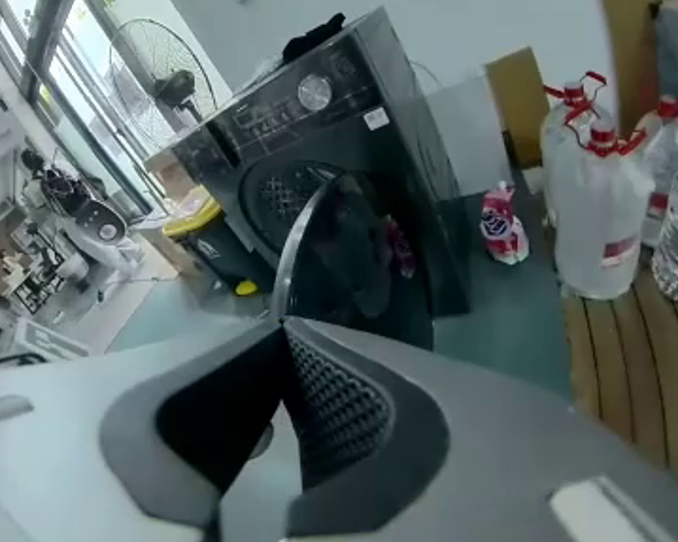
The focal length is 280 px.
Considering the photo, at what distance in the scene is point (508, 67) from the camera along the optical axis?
861 millimetres

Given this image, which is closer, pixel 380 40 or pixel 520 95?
pixel 380 40

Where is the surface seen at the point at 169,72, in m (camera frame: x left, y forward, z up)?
(0.892, 1.078, 1.015)

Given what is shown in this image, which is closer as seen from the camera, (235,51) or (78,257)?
(235,51)

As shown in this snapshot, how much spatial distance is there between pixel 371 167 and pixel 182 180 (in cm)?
163.9

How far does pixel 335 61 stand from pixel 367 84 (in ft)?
0.229

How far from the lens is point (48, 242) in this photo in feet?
10.894

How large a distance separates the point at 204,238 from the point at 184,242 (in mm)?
124

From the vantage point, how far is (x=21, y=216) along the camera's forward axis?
10.225 feet

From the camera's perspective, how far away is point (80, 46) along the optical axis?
142.5 cm

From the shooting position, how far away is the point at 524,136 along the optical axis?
3.481 feet

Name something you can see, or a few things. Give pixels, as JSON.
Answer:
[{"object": "door", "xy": [314, 231]}]

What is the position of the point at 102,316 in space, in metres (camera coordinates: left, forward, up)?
(2.069, 2.121, -0.550)

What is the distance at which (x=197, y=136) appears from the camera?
0.596m

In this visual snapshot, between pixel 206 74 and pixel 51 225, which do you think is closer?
pixel 206 74

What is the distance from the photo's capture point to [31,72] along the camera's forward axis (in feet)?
5.436

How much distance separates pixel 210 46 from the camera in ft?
3.473

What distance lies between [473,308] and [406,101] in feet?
2.209
